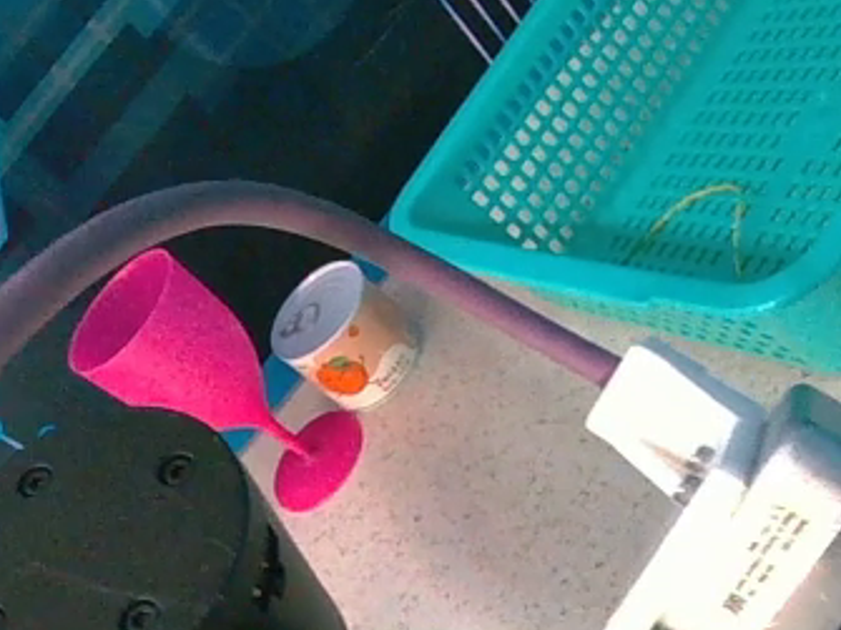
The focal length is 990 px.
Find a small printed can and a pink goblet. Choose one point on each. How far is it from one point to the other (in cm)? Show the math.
Small printed can: pixel (342, 330), depth ~ 58.2 cm
Pink goblet: pixel (156, 340), depth ~ 50.9 cm
Gap in the image plane ~ 9.4 cm
Depth gap = 58.2 - 50.9 = 7.3 cm
Straight-line distance = sqrt(gap in the image plane**2 + depth gap**2) = sqrt(9.4**2 + 7.3**2) = 11.9 cm
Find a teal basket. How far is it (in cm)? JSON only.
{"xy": [704, 151], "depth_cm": 54.4}
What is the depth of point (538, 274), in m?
0.419
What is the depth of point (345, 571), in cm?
56.6
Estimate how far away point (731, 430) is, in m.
0.155
